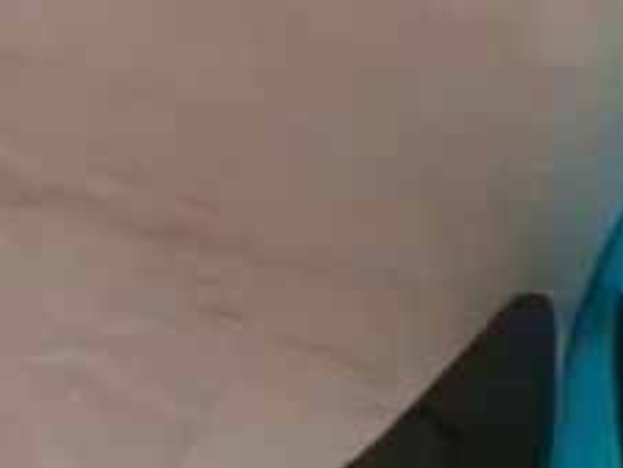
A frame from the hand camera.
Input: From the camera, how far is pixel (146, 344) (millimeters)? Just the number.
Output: 106
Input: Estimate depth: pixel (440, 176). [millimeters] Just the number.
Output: 101
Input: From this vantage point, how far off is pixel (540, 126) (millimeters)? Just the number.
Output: 100
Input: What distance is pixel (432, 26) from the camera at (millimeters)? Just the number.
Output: 94
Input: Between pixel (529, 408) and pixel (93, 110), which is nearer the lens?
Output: pixel (529, 408)
